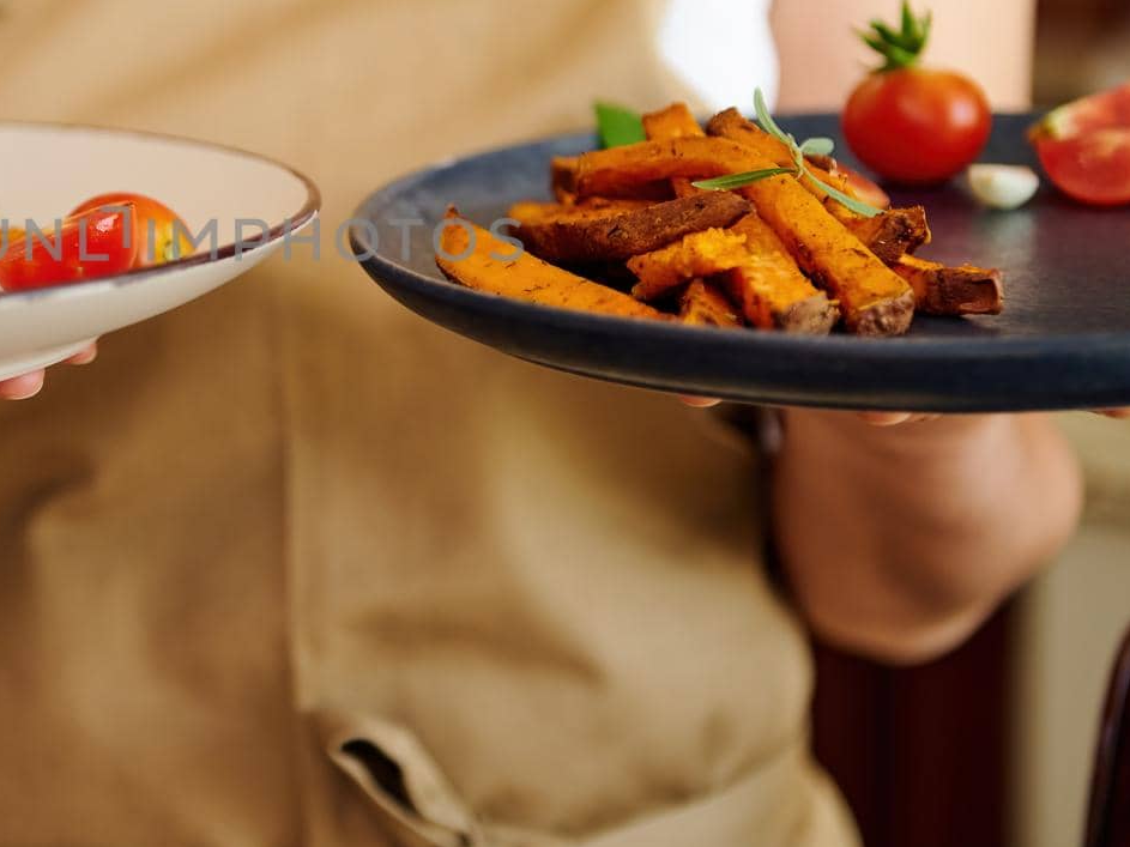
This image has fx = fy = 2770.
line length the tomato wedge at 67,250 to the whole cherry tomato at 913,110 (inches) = 8.7
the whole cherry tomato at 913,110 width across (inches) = 1.4
